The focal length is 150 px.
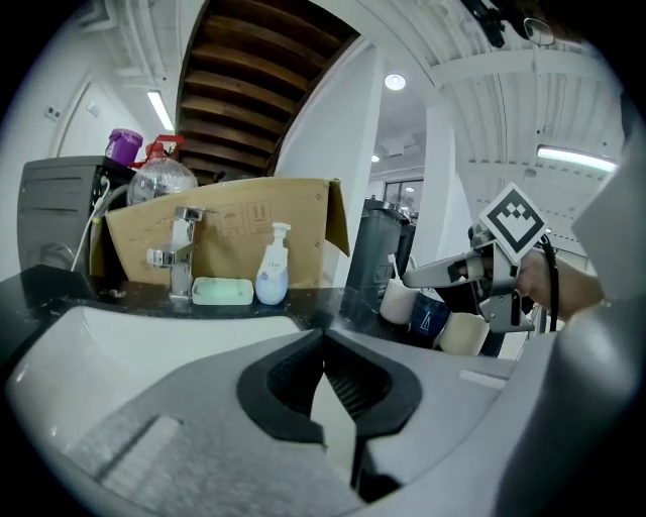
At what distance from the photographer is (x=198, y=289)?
24.0 cm

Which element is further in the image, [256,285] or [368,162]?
[368,162]

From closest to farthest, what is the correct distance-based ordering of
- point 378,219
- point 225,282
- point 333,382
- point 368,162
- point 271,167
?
point 333,382
point 225,282
point 368,162
point 378,219
point 271,167

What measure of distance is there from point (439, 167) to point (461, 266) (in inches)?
58.29

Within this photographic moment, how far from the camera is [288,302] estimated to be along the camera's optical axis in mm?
342

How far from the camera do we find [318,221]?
37.9 centimetres

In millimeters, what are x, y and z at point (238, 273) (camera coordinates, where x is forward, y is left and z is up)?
(332, 196, -38)

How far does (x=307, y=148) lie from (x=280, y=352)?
1.602 m

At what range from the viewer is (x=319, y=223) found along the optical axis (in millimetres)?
384

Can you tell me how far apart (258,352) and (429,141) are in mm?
1873

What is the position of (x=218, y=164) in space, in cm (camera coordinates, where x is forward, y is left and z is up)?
(153.9, 131.2, 117.5)

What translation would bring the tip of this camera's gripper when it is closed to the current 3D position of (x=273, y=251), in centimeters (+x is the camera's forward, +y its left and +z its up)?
(18.8, 10.7, 6.3)

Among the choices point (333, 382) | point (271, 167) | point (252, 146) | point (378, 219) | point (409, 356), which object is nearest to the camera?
point (409, 356)

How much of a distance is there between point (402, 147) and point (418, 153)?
0.434 m

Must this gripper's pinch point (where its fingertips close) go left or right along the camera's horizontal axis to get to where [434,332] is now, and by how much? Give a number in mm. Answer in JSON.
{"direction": "right", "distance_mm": 220}

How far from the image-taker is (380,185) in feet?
12.129

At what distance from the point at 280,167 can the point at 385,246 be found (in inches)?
71.11

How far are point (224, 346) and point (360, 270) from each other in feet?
3.014

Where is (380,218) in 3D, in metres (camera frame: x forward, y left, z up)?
(0.980, -0.390, 0.259)

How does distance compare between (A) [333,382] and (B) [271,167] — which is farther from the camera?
(B) [271,167]

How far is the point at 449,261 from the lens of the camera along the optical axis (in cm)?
15.1

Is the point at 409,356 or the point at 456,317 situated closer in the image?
the point at 409,356

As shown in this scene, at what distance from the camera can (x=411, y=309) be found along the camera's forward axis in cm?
30.6

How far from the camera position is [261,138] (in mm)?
1466

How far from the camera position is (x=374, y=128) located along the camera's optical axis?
0.711 metres

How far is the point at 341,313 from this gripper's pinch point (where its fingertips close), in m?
0.244

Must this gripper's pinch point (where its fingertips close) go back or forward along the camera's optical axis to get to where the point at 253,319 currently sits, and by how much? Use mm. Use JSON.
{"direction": "forward", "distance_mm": 151}
